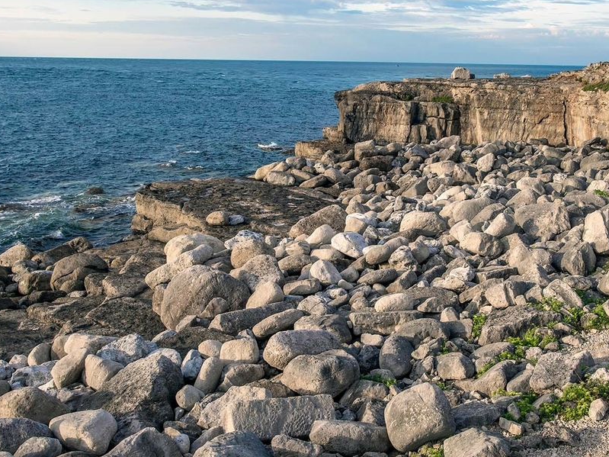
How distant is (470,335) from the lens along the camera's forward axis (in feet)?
36.1

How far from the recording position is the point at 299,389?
942cm

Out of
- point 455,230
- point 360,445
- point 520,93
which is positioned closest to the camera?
point 360,445

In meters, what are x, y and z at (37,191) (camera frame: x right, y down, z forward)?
(-11.51, -1.64, 30.52)

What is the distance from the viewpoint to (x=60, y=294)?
1631cm

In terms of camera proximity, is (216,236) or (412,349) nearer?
(412,349)

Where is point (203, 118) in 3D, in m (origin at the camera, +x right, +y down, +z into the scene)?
(-8.64, -9.54, 59.44)

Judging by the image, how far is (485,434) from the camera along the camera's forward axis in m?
7.59

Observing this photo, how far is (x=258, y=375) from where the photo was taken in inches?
399

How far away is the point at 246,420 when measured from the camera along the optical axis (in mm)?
8521

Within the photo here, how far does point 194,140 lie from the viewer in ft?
150

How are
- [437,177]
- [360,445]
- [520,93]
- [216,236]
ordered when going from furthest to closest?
[520,93]
[437,177]
[216,236]
[360,445]

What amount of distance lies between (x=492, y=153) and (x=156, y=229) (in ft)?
40.2

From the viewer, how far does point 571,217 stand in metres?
15.8

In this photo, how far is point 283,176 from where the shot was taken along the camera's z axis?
82.1 feet

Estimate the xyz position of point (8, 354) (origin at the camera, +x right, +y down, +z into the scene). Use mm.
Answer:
(-5240, 2230, 12621)

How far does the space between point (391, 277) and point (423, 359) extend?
148 inches

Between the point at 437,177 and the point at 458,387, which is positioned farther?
the point at 437,177

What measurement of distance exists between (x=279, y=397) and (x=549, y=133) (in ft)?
74.4

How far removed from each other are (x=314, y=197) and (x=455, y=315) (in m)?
11.6

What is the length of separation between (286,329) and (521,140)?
2001cm

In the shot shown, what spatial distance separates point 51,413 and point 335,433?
154 inches

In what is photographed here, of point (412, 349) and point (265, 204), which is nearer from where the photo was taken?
point (412, 349)
